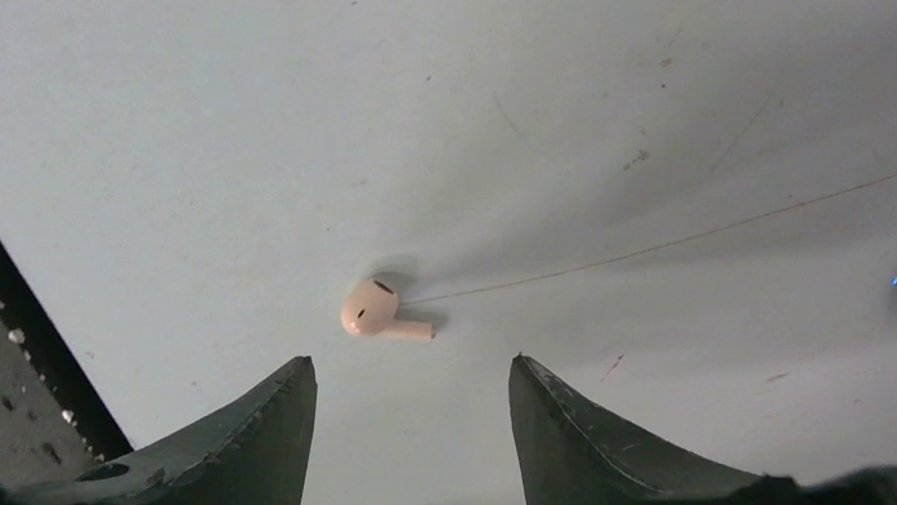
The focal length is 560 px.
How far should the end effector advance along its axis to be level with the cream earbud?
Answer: 0.025 m
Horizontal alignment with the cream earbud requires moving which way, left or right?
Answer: left
